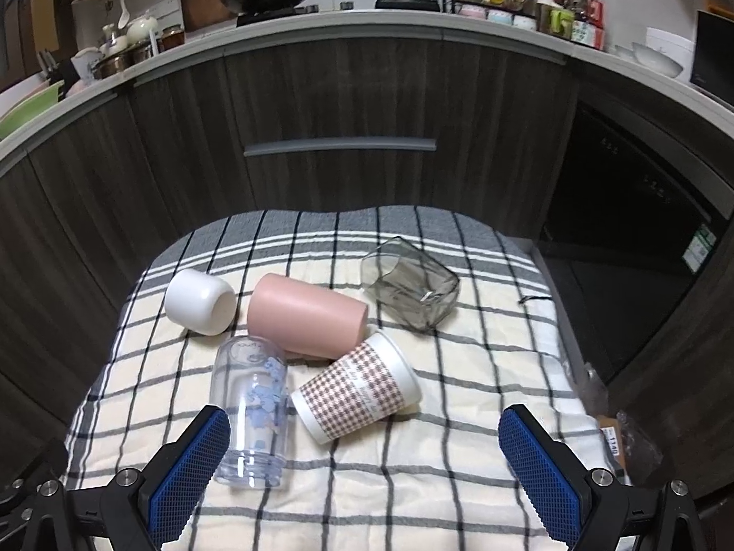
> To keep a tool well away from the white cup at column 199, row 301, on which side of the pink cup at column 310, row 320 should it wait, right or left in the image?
Right
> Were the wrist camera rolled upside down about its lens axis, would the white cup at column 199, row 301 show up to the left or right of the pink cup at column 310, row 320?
Right
